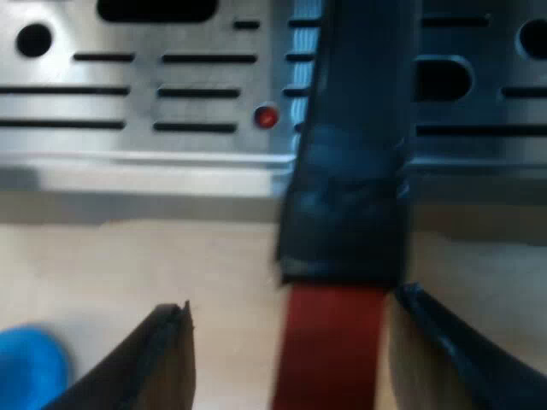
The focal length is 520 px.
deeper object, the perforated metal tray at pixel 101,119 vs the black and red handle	The perforated metal tray.
